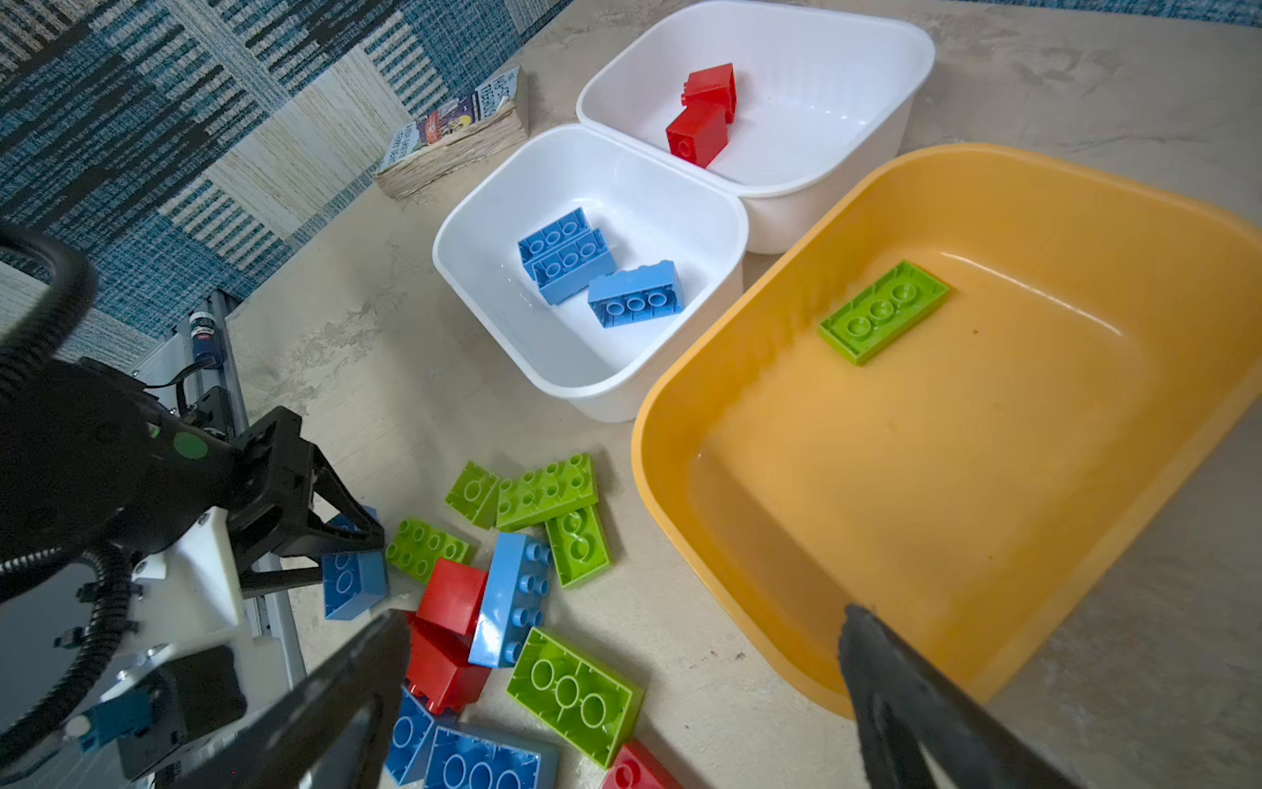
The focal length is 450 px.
the blue brick located at (519, 584) - width: 33 millimetres
breadth of the green brick located at (874, 319): 34 millimetres
3D distance between the yellow-orange plastic tub located at (940, 483) and the blue brick located at (519, 584): 224 millimetres
